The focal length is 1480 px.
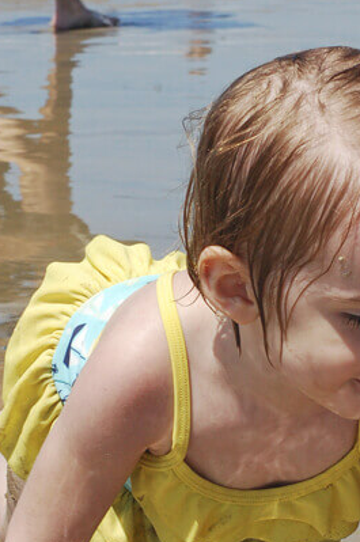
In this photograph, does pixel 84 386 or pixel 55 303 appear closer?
pixel 84 386

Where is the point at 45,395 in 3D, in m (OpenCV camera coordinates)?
(-0.23, 0.22, 2.57)

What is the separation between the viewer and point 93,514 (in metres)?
2.16

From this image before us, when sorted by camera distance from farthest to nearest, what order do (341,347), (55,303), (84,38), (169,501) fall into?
(84,38)
(55,303)
(169,501)
(341,347)

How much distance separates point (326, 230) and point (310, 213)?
0.11 ft

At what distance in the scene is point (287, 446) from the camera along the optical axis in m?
2.26

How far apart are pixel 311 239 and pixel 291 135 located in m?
0.14

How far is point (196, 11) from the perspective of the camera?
9.37 m

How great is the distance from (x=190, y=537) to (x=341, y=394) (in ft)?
1.46

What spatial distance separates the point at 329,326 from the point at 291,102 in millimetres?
303

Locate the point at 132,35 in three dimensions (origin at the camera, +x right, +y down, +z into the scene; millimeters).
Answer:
(-263, -1298, 8337)

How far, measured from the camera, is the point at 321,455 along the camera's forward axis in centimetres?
228

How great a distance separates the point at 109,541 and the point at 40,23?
6.75 meters

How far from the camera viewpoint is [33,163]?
550cm

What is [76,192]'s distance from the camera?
5139 mm

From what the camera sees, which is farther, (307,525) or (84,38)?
(84,38)

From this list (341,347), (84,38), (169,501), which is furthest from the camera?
(84,38)

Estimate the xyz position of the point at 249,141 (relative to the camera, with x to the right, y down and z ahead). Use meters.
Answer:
(0.09, -0.17, 1.97)

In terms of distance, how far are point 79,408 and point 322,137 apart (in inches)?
21.5

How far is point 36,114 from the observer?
631cm

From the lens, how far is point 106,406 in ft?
7.00

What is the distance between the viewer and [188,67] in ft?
23.5

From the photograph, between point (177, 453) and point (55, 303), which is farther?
point (55, 303)
